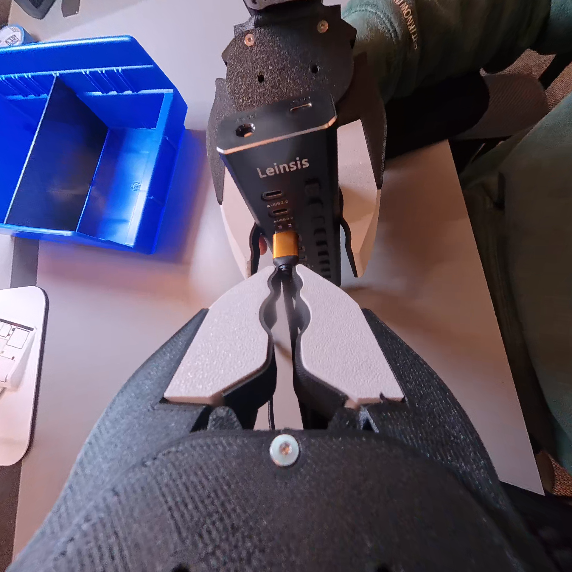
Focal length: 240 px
Tell me the distance from the camera to the white table at <124, 309>.
[a] 0.310 metres [b] 0.609 metres
[a]
Camera-wise, the dark USB hub at <287, 173> or the orange USB plug at <284, 246>, which is closer?
[a] the dark USB hub [b] the orange USB plug
[a]
Along the viewing direction, how far away is the blue divided bin at <77, 148>?
[a] 0.326 metres [b] 0.041 metres [c] 0.164 metres [d] 0.082 metres
[a]
